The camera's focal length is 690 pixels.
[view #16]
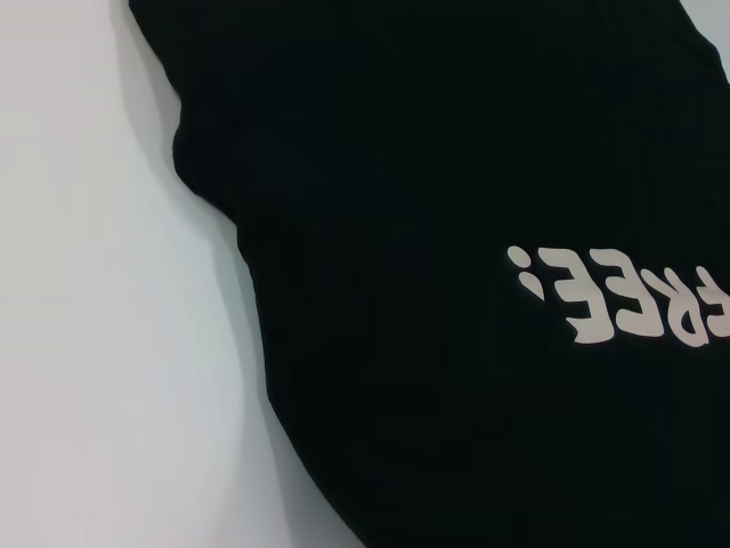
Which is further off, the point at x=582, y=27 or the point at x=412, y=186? the point at x=582, y=27
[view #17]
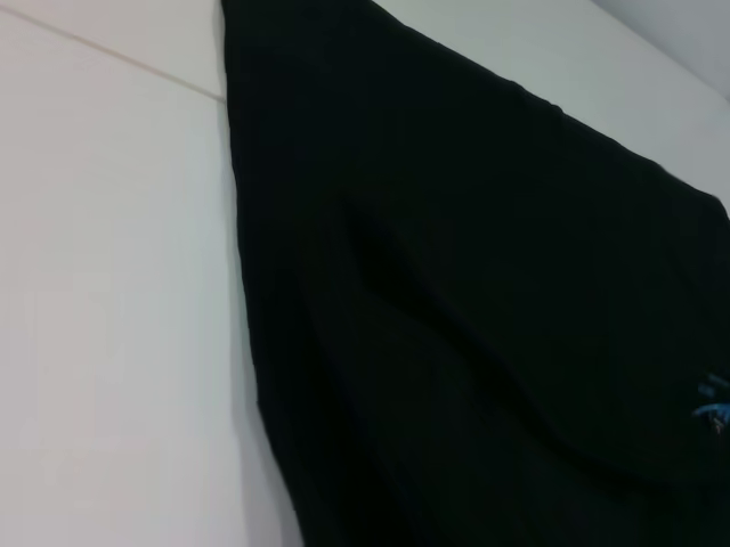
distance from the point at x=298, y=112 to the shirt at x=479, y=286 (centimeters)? 12.1 centimetres
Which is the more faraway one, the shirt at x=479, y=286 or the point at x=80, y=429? the shirt at x=479, y=286
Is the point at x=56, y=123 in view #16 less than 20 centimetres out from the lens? no
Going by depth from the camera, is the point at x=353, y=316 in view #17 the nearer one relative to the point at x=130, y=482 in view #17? no
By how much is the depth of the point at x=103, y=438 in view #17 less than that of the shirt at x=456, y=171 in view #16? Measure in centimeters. 17.0 centimetres
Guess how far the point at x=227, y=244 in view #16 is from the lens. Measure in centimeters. 27.0 centimetres
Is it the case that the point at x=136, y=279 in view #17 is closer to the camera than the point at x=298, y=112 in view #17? yes
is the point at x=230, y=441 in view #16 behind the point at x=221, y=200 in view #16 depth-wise no
